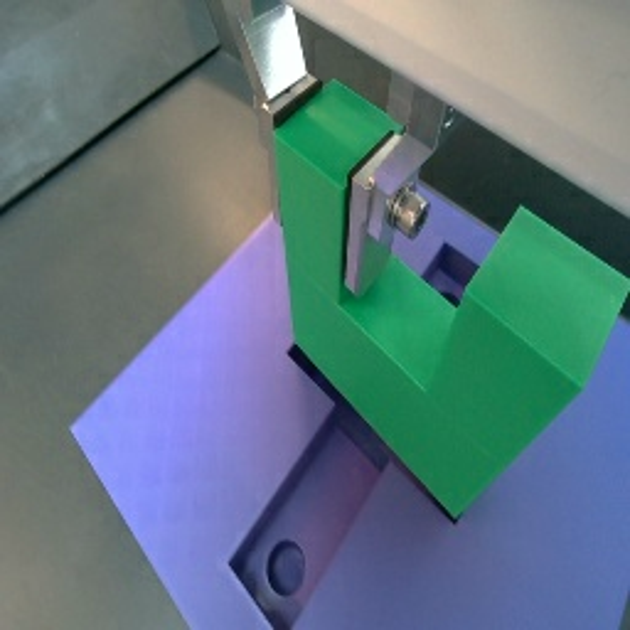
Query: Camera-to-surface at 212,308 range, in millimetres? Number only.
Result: 225
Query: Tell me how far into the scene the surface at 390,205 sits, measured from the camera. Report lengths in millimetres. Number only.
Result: 113
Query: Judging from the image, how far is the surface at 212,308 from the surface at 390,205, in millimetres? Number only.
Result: 140
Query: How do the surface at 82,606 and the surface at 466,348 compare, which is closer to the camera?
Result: surface at 466,348
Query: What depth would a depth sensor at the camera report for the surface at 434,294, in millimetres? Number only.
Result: 155
